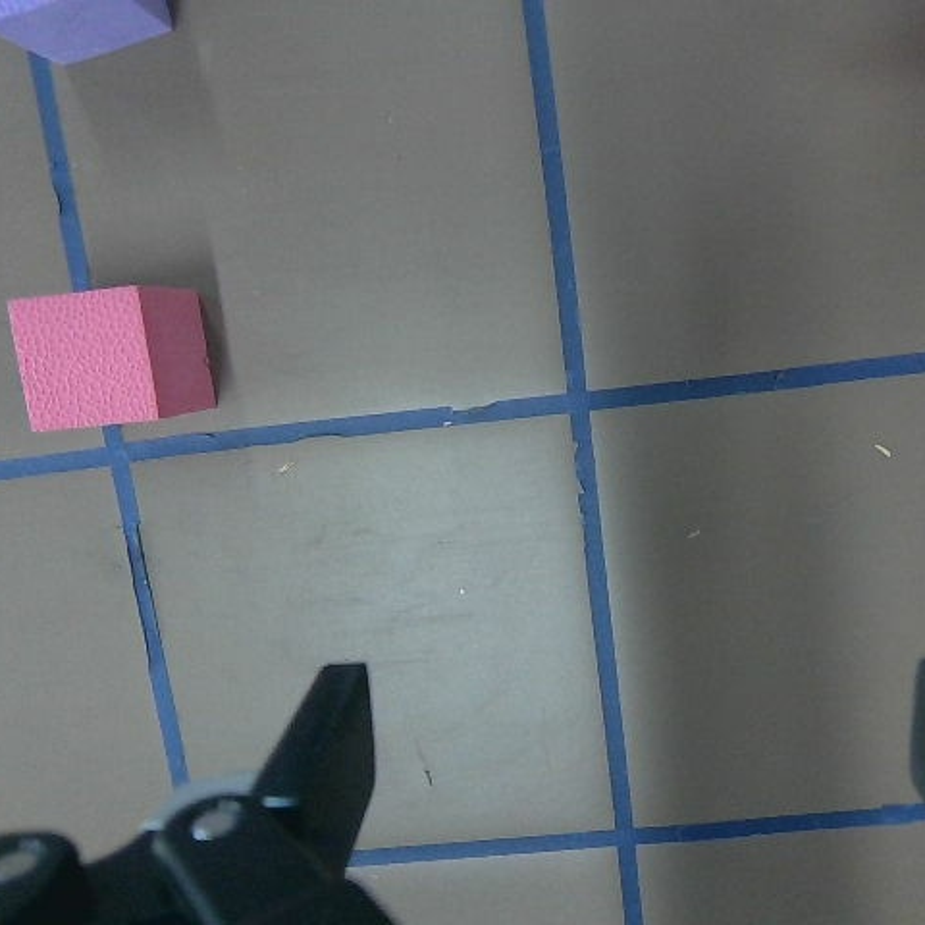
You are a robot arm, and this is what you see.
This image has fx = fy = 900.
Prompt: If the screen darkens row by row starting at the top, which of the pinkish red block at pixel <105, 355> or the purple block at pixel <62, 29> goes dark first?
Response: the purple block

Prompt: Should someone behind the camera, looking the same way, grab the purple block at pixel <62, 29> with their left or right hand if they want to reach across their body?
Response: right

